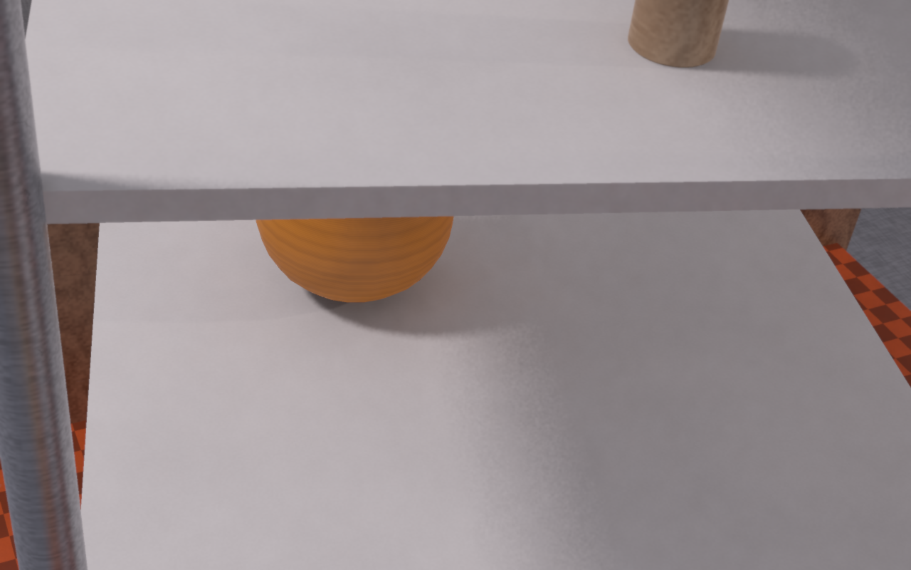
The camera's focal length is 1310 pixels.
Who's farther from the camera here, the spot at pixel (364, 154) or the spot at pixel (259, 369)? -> The spot at pixel (259, 369)
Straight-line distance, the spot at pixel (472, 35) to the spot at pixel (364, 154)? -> Around 5.1 centimeters
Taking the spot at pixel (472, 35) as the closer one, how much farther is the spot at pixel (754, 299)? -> Around 16.1 centimeters
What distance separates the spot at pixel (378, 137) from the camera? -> Around 23.6 centimeters
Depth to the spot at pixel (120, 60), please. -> Around 24.8 centimeters
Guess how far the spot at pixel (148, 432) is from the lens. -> Around 35.7 centimeters
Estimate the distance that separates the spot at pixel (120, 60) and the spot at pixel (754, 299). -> Around 24.8 centimeters
